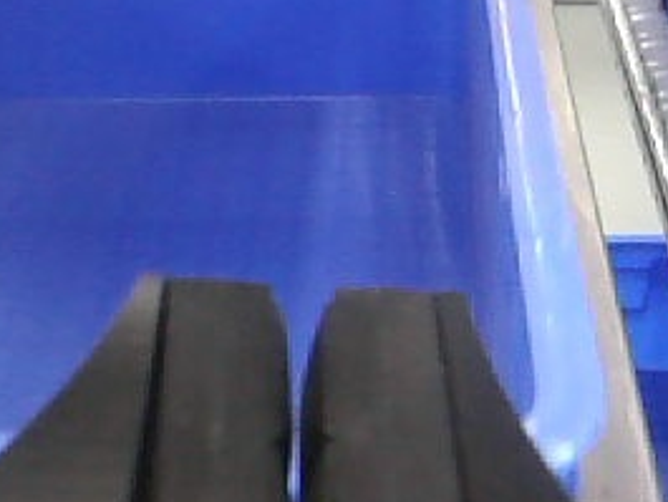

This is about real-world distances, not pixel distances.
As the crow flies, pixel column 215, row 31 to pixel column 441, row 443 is 596 mm.
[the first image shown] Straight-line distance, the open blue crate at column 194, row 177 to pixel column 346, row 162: 79 mm.
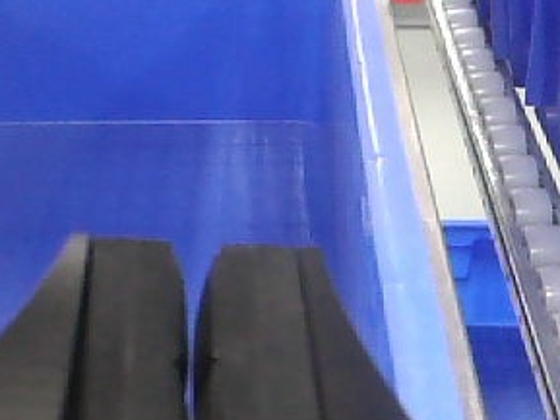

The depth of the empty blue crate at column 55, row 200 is 590 mm.
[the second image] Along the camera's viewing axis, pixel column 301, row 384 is 97 mm out.
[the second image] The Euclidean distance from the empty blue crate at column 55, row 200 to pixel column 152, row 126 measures 96 mm.
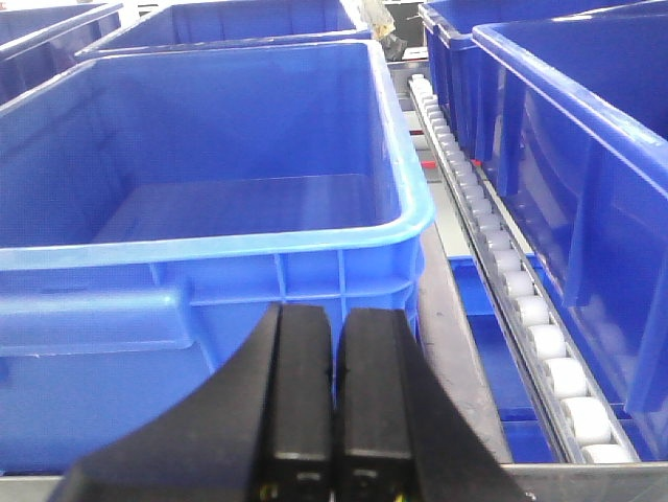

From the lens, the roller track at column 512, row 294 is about 452 mm away.
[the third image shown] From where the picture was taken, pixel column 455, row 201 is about 641 mm away.
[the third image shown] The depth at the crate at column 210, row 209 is 595 mm.
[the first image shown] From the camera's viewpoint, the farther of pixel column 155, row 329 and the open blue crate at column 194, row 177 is the open blue crate at column 194, row 177.
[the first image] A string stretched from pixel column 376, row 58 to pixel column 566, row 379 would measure 414 mm.
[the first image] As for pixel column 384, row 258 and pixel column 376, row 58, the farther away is pixel column 376, row 58.
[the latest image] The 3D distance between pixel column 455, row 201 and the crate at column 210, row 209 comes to 297 mm.
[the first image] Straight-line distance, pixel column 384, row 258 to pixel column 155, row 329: 476 mm.
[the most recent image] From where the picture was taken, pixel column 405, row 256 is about 225 mm away.
